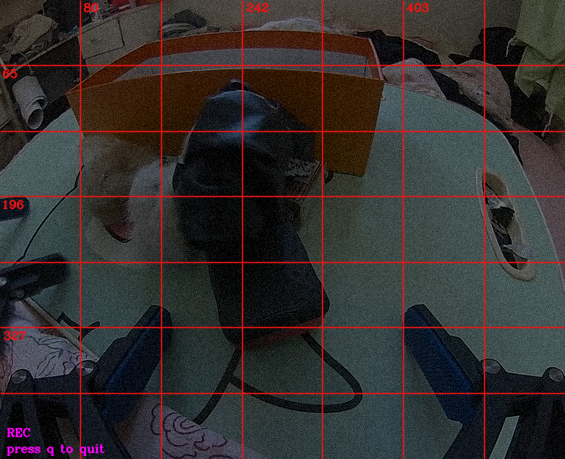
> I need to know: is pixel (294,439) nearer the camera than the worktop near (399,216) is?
yes
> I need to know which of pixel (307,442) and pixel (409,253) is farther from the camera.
pixel (409,253)
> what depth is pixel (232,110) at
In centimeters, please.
8.8 cm
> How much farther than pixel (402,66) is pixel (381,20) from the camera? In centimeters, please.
41.5 cm
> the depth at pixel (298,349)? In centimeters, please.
10.5 cm
